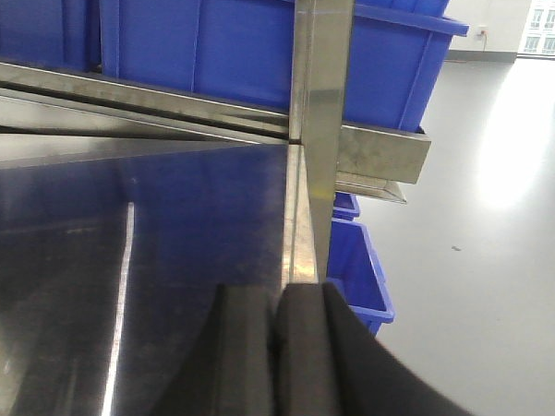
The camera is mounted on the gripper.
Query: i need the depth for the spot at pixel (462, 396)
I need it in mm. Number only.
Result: 1273
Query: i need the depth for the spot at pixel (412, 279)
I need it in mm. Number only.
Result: 1722
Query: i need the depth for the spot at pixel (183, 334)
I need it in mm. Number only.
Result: 276
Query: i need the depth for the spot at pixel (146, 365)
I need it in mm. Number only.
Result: 248
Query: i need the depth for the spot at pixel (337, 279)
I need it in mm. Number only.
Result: 1327
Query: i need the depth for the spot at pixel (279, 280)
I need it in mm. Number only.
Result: 328
